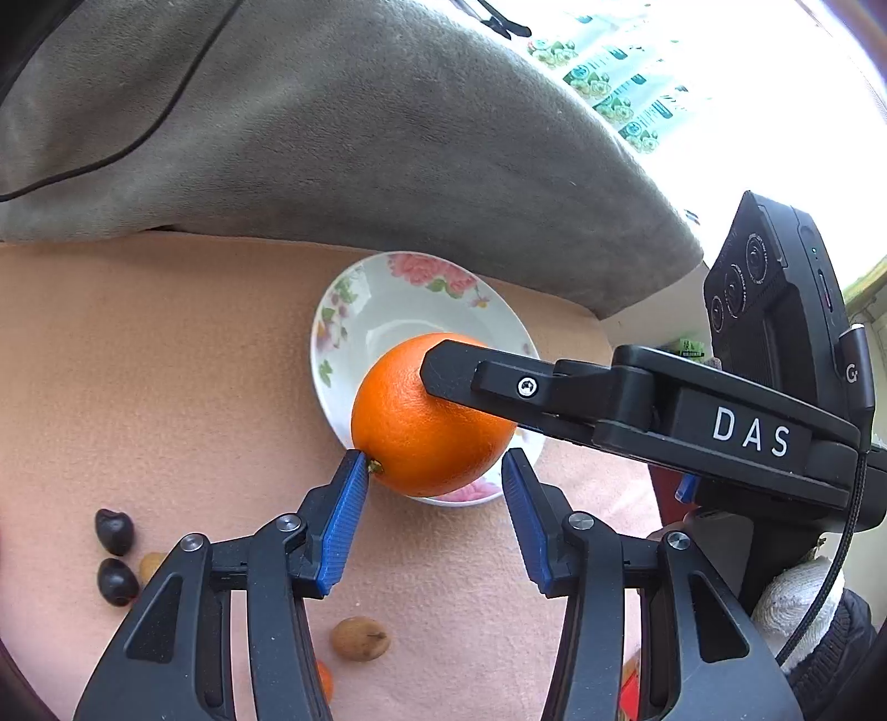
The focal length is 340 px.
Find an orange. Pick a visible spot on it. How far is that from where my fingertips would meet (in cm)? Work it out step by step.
Where the fingertips would meet: at (436, 457), depth ≈ 13.1 cm
Orange: at (426, 444), depth ≈ 10.9 cm
Forward = object depth - fingertip depth = 10.9 - 13.1 = -2.2 cm
Right of the fingertips ≈ -0.3 cm
Down from the fingertips ≈ -1.0 cm
Straight-line distance = sqrt(forward^2 + right^2 + down^2) = sqrt((-2.2)^2 + (-0.3)^2 + (-1.0)^2) = 2.4 cm
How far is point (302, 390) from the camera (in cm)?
19.1
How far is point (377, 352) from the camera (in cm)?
22.1
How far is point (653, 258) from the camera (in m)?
0.306
